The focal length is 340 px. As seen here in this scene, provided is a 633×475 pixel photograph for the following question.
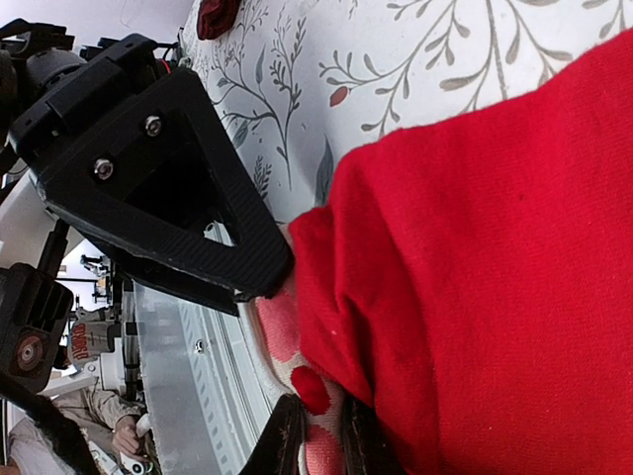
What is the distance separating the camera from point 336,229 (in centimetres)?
8.1

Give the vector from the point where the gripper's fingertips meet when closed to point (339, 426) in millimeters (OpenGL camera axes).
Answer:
(4, 4, 18)

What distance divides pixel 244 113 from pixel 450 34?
142 millimetres

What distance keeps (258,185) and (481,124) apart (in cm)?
12.0

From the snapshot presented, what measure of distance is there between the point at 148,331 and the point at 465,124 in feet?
1.645

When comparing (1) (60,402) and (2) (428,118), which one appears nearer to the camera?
(2) (428,118)

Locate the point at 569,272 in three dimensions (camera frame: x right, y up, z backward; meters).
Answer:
(0.047, -0.007, -0.051)

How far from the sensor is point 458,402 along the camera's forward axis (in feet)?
0.210

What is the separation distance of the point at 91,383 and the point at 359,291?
1.006 metres

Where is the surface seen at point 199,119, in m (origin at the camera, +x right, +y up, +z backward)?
(-0.038, 0.037, -0.099)

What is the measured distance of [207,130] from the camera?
9.9cm

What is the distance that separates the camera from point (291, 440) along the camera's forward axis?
6.7cm

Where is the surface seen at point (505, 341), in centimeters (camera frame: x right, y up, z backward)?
(3.8, -2.2, -5.9)

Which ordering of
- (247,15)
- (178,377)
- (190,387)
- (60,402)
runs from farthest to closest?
(60,402), (178,377), (190,387), (247,15)

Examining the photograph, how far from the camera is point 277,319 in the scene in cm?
9.4

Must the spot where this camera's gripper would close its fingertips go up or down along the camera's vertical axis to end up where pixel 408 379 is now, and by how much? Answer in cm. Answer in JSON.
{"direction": "up", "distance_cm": 2.0}

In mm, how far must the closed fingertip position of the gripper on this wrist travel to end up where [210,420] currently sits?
162

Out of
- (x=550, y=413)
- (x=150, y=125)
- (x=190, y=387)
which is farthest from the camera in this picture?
(x=190, y=387)

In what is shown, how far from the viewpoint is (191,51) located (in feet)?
1.257

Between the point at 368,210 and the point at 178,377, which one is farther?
the point at 178,377

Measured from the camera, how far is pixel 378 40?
4.02 inches

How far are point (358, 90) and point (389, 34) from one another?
0.075 ft

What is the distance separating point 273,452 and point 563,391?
0.199 feet

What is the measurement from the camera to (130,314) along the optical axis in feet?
2.228

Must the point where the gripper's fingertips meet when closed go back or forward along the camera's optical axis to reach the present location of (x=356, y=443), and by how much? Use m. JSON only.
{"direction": "back", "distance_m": 0.028}

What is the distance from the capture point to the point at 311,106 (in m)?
0.133

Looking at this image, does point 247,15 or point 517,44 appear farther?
point 247,15
